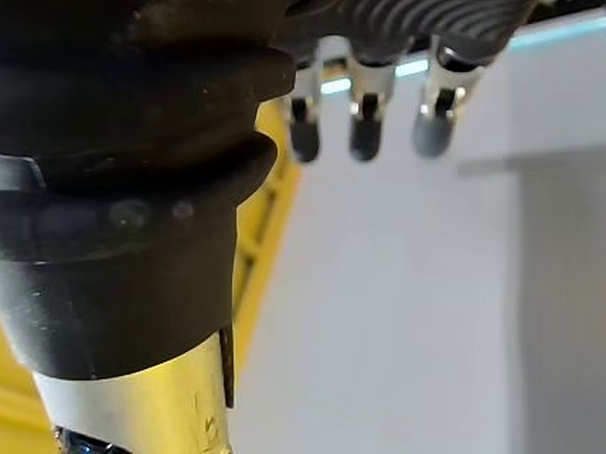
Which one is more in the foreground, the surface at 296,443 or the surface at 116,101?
surface at 116,101
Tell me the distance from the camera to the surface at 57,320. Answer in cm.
6.9
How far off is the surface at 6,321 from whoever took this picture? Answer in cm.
7.1
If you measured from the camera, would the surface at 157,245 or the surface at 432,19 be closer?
surface at 157,245
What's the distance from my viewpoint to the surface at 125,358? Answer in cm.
7.6
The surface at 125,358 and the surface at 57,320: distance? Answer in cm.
1.3
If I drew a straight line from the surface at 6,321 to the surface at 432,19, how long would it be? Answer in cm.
9.8
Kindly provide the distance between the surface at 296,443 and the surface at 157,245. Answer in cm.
98.7
